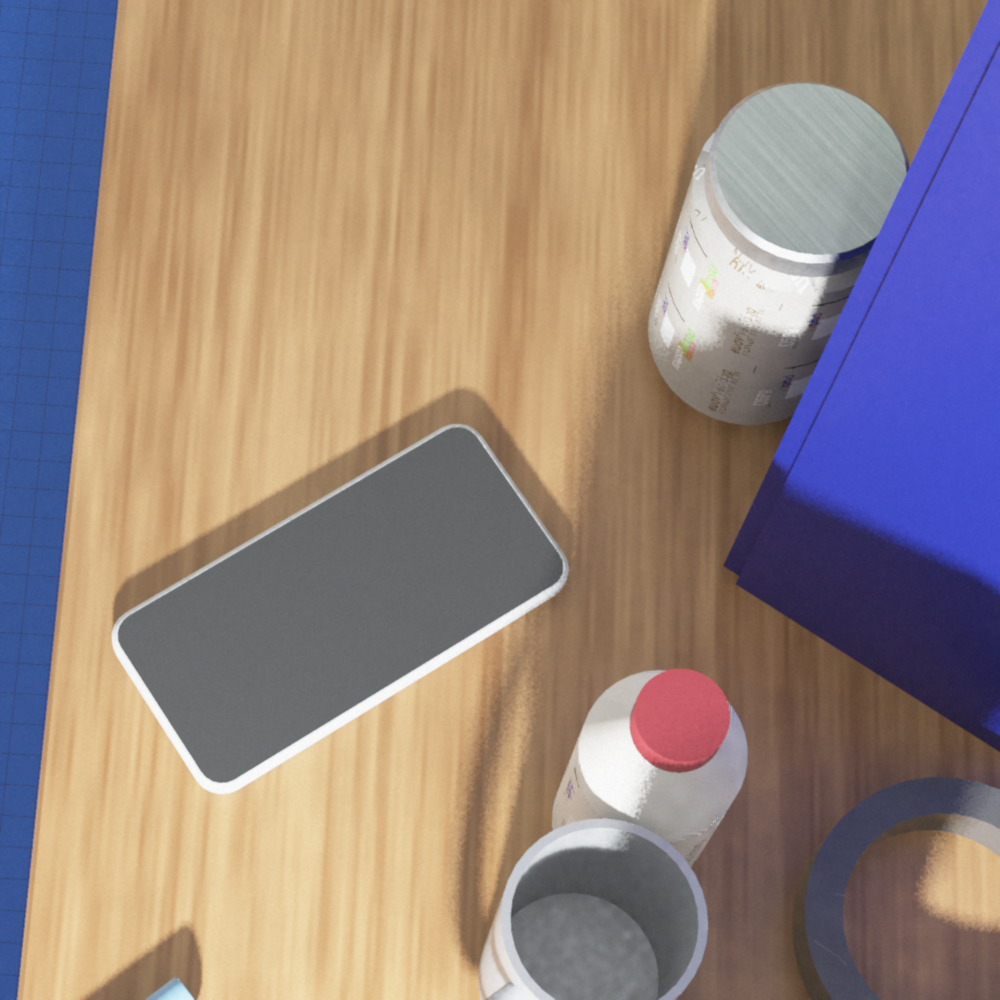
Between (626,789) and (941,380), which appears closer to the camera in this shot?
(941,380)

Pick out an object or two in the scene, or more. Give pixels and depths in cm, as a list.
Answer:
- jar (771, 247): 90.1 cm

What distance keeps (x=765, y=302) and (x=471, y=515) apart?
144 mm

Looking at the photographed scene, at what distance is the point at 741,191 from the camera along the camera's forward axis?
90.6 centimetres

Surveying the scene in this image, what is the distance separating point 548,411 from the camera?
3.366 feet

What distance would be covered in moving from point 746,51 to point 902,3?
0.227 ft

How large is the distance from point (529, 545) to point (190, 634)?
12.7 cm

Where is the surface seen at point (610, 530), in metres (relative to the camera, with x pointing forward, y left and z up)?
(1.011, -0.041, -0.011)

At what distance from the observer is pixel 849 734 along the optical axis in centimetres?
99.0

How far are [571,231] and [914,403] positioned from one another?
269mm

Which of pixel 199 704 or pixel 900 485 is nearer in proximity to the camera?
pixel 900 485

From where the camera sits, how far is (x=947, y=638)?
93.8 cm

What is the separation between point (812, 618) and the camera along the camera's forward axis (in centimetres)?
99.2

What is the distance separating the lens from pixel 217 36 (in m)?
1.07

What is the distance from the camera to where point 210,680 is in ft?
3.18

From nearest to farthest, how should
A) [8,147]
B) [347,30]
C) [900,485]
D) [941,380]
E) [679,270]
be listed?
[941,380] < [900,485] < [679,270] < [347,30] < [8,147]

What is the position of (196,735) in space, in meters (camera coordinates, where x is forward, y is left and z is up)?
(0.962, 0.107, -0.083)

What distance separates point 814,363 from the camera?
97.9cm
